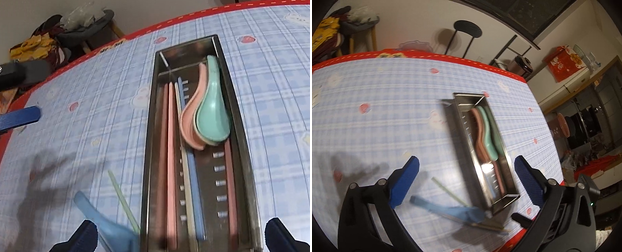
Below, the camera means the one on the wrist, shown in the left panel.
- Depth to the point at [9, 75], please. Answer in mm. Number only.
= 107
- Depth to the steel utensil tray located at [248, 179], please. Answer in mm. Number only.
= 143
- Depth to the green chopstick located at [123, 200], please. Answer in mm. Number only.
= 231
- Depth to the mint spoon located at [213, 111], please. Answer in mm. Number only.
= 222
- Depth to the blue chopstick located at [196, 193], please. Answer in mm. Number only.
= 192
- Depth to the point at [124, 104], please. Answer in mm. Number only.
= 333
